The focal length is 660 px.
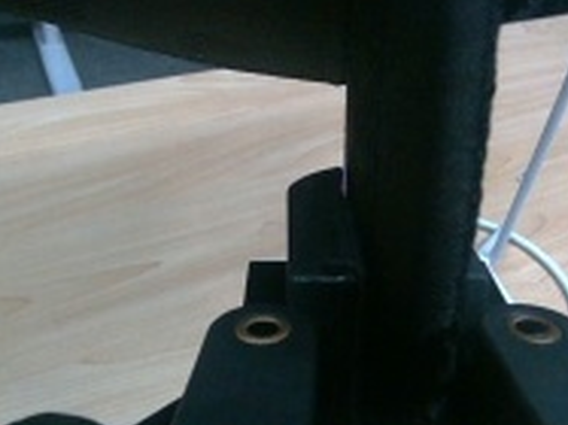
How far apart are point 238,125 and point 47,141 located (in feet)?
0.438

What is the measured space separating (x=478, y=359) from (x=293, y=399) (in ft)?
0.084

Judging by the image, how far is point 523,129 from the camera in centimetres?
52.3

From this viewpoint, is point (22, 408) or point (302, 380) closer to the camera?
point (302, 380)

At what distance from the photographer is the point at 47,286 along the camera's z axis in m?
0.357

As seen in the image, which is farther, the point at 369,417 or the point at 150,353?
the point at 150,353

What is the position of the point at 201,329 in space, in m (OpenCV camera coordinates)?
(-0.042, 0.061, 0.345)

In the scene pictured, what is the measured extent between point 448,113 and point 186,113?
0.448 m

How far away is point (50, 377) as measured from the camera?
31.6cm

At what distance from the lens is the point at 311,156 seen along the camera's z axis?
46.7 centimetres

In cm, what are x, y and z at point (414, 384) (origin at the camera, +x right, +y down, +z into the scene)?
(1.5, 1.9, 7.5)

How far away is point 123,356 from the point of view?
0.328m

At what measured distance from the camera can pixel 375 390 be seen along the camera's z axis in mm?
80

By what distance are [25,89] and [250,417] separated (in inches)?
66.32

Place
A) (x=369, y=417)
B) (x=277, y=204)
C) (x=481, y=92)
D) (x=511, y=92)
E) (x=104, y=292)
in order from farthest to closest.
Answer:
1. (x=511, y=92)
2. (x=277, y=204)
3. (x=104, y=292)
4. (x=369, y=417)
5. (x=481, y=92)

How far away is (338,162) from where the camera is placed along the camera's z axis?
46.4 cm

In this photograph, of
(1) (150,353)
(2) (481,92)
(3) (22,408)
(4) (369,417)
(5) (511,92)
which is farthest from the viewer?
(5) (511,92)

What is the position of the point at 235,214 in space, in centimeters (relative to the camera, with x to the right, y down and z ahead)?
(-3.0, 0.1, 41.4)

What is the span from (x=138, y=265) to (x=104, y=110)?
16.1 centimetres

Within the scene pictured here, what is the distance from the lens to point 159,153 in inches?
17.81

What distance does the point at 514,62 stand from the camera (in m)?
0.609

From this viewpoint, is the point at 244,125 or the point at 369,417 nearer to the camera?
the point at 369,417

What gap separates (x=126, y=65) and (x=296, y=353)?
1737mm
